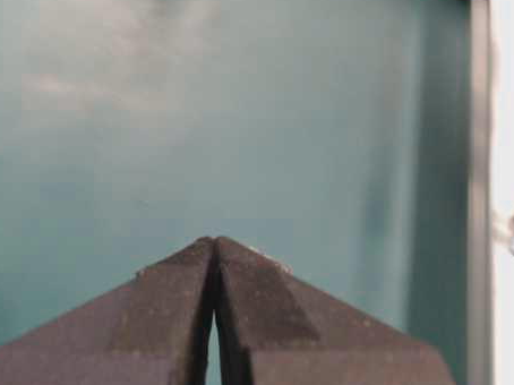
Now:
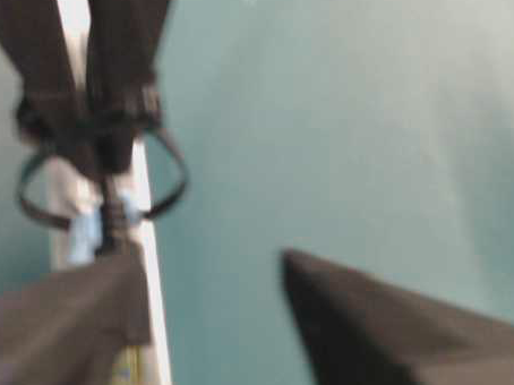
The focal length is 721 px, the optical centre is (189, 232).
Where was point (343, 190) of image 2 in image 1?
out of view
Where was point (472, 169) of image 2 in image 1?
out of view
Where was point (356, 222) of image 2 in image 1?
out of view
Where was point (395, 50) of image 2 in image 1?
out of view
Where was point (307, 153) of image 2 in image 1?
out of view
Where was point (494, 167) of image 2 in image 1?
out of view
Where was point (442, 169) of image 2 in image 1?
out of view
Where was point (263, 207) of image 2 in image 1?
out of view
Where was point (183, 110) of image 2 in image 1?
out of view
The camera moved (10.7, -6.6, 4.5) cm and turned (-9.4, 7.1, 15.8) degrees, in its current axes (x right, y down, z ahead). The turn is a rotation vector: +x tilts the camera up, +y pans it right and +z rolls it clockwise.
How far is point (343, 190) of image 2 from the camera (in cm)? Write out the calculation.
Match in image 1: out of view, so can't triangulate
Depth: about 25.4 cm
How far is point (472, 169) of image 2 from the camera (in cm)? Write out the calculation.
Match in image 1: out of view, so can't triangulate
Depth: about 25.9 cm
